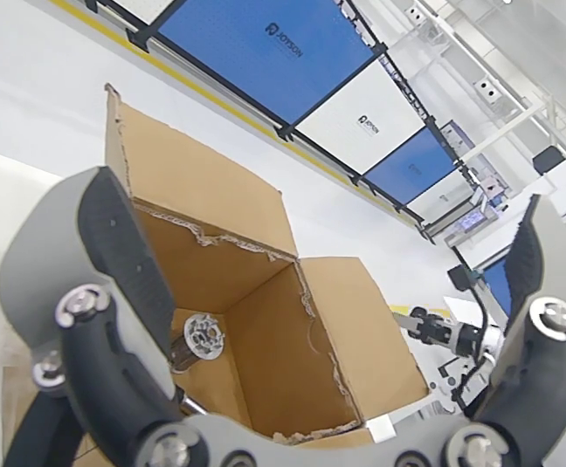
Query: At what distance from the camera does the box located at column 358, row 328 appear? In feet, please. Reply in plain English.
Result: Maybe 2.0 ft.
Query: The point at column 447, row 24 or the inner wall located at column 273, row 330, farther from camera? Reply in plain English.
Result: That would be the point at column 447, row 24.
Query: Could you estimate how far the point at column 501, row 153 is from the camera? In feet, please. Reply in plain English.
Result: About 24.9 ft.
